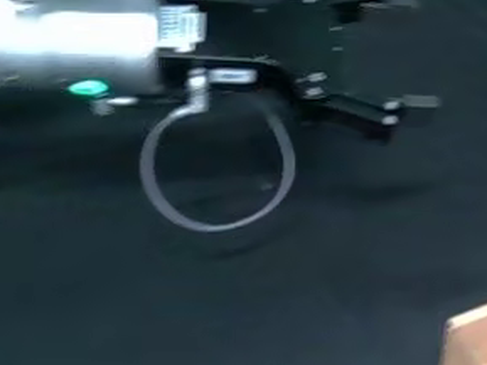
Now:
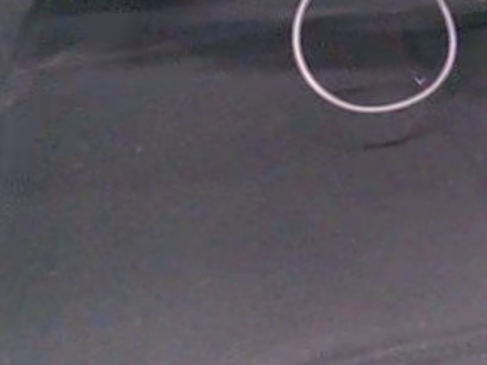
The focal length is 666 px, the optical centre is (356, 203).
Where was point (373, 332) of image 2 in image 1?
out of view
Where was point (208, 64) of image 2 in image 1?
[61, 183]
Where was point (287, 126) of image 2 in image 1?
[143, 241]
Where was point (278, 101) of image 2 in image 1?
[134, 216]
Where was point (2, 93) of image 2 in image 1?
out of view
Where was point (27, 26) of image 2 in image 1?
out of view
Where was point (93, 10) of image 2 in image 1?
out of view
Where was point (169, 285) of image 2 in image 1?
out of view
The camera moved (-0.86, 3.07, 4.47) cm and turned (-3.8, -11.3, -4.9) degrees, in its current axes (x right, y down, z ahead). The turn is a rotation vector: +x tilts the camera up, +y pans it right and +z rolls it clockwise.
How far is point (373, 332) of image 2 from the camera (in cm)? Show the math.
In image 1: out of view, so can't triangulate
Estimated depth: about 26.9 cm
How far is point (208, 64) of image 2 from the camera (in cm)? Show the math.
In image 1: (61, 183)
Lens distortion: small
Without the rotation = (61, 183) rotated by (3.8, 11.3, 4.9) degrees = (210, 123)
Shift in y = 123 - 64 = 59 px
Pixels from centre = 123 - 203 = -80 px
Depth = (focal length * move down - pixels from centre * move ahead) / shift = (666 * 3.07 - (-80) * 4.47) / 59 = (2044.62 - (-357.6)) / 59 = 2402.22 / 59 = 40.7 cm
